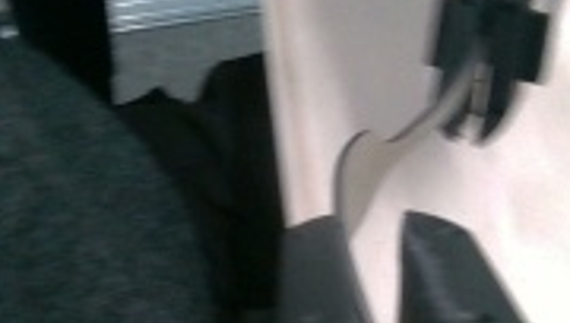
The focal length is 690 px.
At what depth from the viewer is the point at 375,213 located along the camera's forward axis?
22.8 cm

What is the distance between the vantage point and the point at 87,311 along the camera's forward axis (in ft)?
0.599

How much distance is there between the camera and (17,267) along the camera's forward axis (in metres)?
0.182

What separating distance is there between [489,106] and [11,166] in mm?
136

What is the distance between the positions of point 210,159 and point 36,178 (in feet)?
0.449

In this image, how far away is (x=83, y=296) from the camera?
7.29 inches

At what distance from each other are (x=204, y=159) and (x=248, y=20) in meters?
0.984

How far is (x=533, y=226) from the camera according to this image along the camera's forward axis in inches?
8.55

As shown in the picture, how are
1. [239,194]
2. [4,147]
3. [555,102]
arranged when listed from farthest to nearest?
[239,194] > [555,102] > [4,147]

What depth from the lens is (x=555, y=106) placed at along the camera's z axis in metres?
0.247

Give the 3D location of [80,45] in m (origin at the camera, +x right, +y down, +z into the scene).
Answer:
(-0.127, -0.071, 0.442)

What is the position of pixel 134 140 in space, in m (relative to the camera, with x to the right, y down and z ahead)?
(-0.060, -0.008, 0.280)

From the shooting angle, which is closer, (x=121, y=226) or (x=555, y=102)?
(x=121, y=226)

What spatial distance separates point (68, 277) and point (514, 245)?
0.134 metres

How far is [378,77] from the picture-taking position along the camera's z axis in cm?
26.6

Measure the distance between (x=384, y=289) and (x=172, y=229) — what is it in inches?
3.08

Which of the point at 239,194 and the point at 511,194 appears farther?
the point at 239,194

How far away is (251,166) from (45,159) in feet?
0.418

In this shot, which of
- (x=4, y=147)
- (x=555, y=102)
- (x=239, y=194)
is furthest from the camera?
(x=239, y=194)

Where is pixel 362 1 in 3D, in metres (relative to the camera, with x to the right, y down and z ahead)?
(0.033, -0.066, 0.294)

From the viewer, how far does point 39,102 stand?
0.872ft

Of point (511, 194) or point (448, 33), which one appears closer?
point (448, 33)

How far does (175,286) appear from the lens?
215mm
